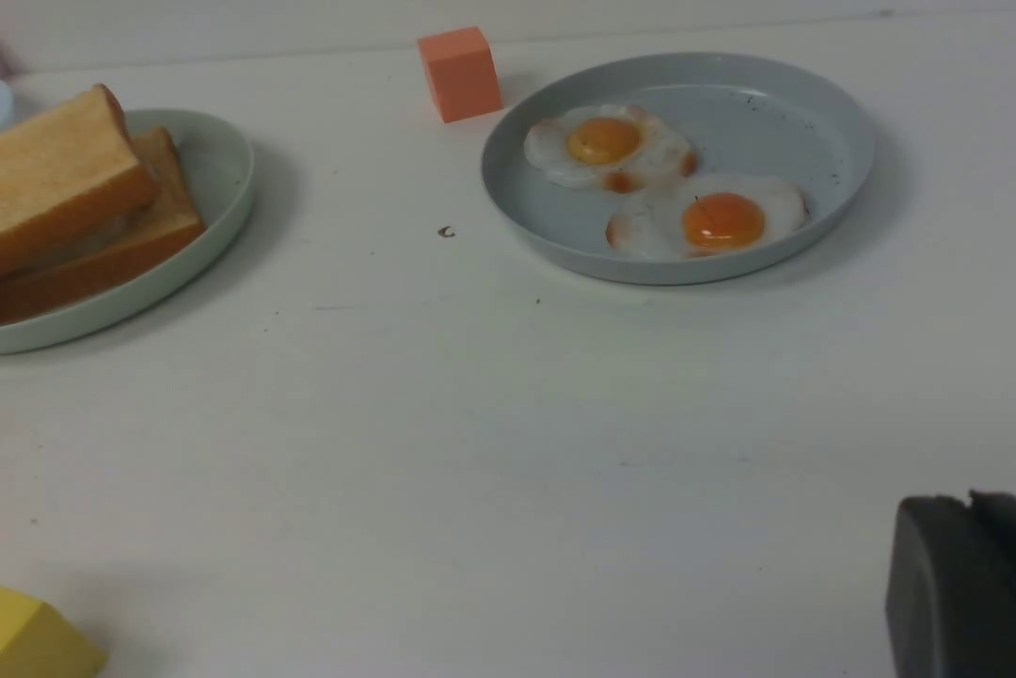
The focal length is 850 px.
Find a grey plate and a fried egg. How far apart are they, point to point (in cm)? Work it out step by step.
Grey plate: pixel (214, 147), depth ≈ 46.8 cm
Fried egg: pixel (608, 147), depth ≈ 43.2 cm
Gap across the image ≈ 21.5 cm
Depth gap = 46.8 − 43.2 = 3.6 cm
Straight-line distance = √(gap across the image² + depth gap²) = √(21.5² + 3.6²) = 21.8 cm
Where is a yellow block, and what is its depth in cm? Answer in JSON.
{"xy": [48, 651], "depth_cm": 23.9}
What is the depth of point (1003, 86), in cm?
46.4
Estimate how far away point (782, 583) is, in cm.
26.2
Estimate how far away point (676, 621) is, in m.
0.256
